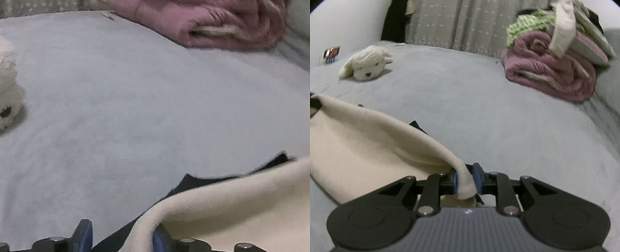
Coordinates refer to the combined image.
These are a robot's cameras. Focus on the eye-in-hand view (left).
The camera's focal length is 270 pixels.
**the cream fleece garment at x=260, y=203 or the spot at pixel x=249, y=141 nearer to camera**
The cream fleece garment at x=260, y=203.

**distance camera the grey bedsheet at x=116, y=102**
Somewhere near 41.6 cm.

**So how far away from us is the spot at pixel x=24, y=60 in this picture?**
I'd say 54.2 cm.

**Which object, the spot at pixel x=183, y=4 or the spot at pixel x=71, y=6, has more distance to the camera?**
The more distant is the spot at pixel x=71, y=6.

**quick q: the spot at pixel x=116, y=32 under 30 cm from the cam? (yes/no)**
No

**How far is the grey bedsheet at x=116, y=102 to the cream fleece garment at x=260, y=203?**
About 27.6 cm apart.

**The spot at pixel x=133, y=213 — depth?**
Looks like 23.3 cm.

